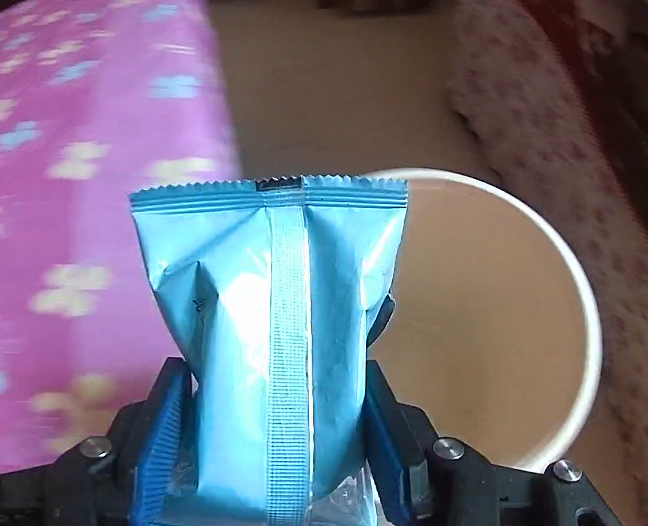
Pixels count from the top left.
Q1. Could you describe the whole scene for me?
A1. A black gripper holds a shiny blue packet between its two fingers, above or near a round container with a white rim. On the left is a pink and purple surface with yellow and light blue flower shapes, and on the right is a pale patterned fabric with a reddish area. The floor in between is a plain brownish colour.

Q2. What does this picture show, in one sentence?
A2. A two-fingered gripper is holding a glossy blue packet next to a round, white-rimmed container, with patterned fabrics on either side.

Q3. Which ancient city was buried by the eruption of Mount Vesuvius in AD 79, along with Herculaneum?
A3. Pompeii

Q4. Which one is deeper in the image, the blue plastic packet located at 273,295 or the round beige bin located at 484,322?
A4. the round beige bin

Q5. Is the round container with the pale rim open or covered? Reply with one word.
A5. Open

